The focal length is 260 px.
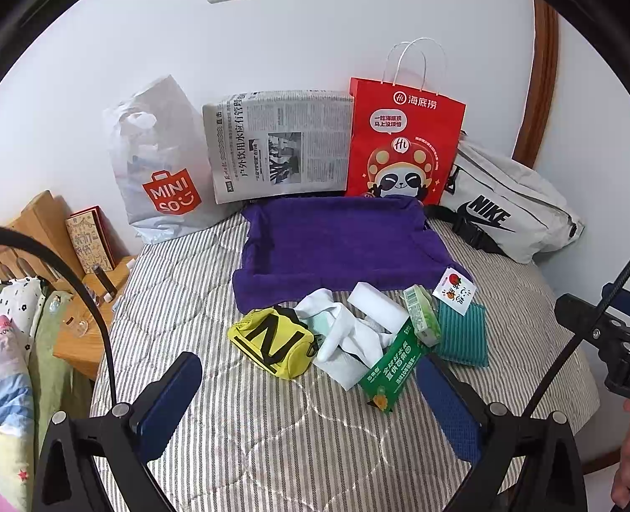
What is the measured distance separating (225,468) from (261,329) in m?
0.184

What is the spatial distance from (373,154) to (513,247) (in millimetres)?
367

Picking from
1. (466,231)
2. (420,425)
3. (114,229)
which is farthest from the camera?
(114,229)

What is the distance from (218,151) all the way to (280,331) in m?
0.327

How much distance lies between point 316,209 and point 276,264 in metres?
0.155

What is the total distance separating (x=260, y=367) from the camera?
29.6 cm

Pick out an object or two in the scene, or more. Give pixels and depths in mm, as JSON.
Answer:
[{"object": "teal cloth", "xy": [461, 334], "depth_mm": 314}, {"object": "purple cloth tray", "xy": [335, 241], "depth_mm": 464}, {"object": "yellow pouch", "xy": [272, 342], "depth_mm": 303}, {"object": "small strawberry sachet", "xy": [454, 290], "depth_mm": 357}, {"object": "red paper bag", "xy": [402, 145], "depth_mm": 459}, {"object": "green tissue pack", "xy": [421, 313], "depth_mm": 299}]

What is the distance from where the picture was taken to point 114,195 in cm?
54.5

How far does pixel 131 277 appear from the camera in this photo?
39.5 cm

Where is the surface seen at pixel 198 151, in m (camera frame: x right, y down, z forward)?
(-0.189, -0.176, 0.367)

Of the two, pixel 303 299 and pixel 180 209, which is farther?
pixel 180 209

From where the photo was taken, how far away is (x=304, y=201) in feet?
1.654

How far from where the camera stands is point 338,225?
498 mm

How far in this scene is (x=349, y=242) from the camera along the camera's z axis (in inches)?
18.28

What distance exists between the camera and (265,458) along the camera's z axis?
0.212 meters

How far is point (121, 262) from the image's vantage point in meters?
0.656

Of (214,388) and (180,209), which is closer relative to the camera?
(214,388)

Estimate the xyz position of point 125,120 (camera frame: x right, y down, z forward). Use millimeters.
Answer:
(-269, -206, 258)
